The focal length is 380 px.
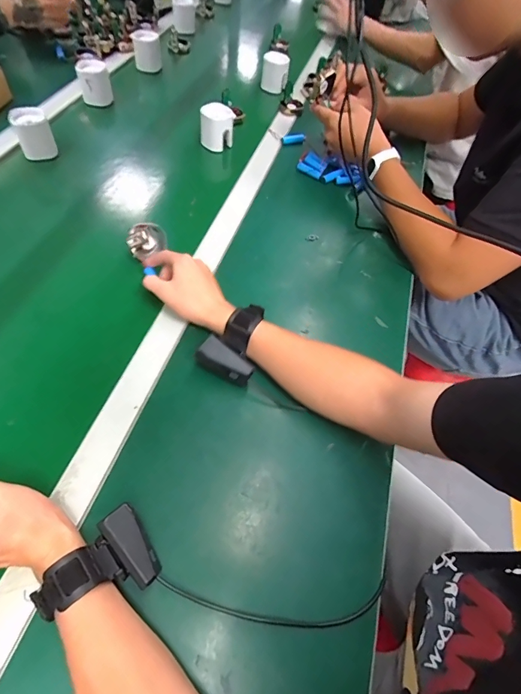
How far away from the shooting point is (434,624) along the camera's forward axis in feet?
0.851

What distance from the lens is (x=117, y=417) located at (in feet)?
1.436

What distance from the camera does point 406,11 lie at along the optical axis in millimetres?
1363

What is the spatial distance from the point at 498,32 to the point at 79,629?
89.4cm

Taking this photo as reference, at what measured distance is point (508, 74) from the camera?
2.088 ft

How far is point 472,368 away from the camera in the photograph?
0.795 m

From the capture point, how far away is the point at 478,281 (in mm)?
588

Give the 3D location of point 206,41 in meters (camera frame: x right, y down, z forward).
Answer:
(-0.178, -1.002, 1.246)

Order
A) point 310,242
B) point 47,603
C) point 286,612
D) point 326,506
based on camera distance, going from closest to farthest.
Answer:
point 47,603 < point 286,612 < point 326,506 < point 310,242

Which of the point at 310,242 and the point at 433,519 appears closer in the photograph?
the point at 433,519

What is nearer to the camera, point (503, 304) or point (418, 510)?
point (418, 510)

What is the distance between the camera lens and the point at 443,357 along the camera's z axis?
2.624ft

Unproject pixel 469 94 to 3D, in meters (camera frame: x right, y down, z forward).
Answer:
(0.449, -0.543, 0.818)

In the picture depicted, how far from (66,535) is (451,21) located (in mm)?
894

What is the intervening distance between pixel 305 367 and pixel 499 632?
0.274 m

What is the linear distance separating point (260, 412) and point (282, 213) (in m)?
0.396

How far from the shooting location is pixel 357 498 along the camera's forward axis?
414 mm

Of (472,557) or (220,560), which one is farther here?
(220,560)

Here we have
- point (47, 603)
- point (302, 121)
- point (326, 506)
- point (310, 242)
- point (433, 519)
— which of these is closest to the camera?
point (47, 603)

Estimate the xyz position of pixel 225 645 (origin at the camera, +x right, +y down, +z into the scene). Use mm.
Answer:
(-31, 262, 334)

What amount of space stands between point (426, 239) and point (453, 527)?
17.11 inches

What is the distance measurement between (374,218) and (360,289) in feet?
0.526

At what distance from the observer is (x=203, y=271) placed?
501 mm
